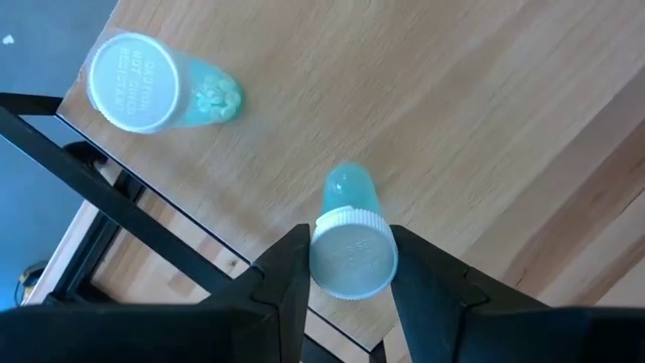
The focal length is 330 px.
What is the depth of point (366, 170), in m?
0.15
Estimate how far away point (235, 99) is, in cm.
14.3
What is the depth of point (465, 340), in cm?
6.0
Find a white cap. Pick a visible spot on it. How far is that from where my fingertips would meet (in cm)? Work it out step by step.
Where the fingertips would meet: pixel (354, 241), depth ≈ 11.0 cm
White cap: pixel (355, 253), depth ≈ 8.7 cm
Ahead = object depth − fingertip depth = 8.7 − 11.0 = -2.3 cm
Right of the fingertips ≈ -0.2 cm
Down from the fingertips ≈ -0.1 cm
Total distance = √(ahead² + right² + down²) = √((-2.3)² + (-0.2)² + (-0.1)²) = 2.3 cm
